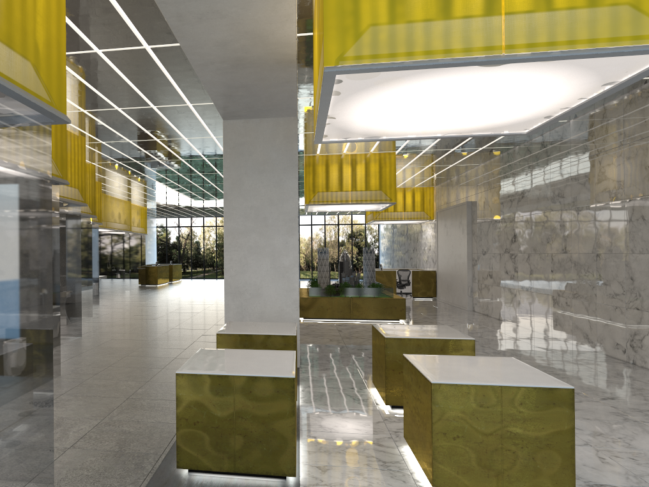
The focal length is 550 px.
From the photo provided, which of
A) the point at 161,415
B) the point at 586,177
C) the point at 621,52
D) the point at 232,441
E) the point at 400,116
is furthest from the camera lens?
the point at 586,177

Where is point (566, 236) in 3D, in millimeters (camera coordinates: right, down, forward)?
(6303, -184, 16643)

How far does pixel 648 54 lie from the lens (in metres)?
5.46

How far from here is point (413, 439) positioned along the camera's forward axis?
6.72 m

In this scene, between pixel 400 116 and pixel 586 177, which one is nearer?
pixel 400 116

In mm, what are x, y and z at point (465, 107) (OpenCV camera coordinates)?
(1603, -1598, 7040)

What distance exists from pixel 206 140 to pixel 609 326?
1134 centimetres

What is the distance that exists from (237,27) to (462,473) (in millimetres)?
5740

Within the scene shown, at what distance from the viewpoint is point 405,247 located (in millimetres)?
39308

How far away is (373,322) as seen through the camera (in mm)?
20011

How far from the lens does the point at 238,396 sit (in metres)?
5.74

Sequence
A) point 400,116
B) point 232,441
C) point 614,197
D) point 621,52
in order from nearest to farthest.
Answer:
point 621,52 < point 232,441 < point 400,116 < point 614,197

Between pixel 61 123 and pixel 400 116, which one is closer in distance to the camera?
pixel 61 123

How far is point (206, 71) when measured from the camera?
8.61m

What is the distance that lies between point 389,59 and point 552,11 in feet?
4.51

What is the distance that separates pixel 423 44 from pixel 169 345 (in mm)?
10886

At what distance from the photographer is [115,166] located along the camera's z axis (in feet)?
66.5

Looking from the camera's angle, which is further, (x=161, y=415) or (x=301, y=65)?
(x=301, y=65)

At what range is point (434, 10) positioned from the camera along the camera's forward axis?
5.29m

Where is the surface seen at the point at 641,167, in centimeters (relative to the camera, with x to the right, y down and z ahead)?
(645, -159, 1341)

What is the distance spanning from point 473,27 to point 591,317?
39.1 ft

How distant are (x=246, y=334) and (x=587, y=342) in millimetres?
10305

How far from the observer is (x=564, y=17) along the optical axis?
210 inches
